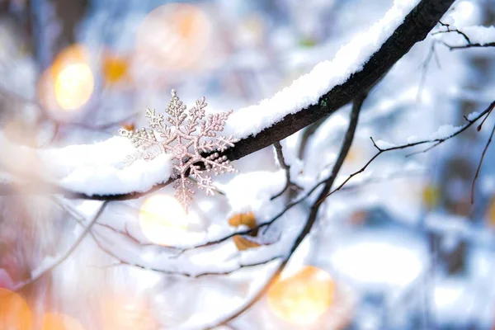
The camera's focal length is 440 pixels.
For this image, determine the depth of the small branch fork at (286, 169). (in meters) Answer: Roughly 0.409 meters.
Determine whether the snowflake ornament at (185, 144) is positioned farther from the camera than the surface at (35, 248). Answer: No
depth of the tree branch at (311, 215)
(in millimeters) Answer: Depth: 419 millimeters.
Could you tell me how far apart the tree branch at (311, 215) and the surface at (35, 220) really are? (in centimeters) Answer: approx 28.1 centimeters
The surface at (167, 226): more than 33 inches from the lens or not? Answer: No
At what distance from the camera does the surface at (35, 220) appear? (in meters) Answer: 0.456 meters.
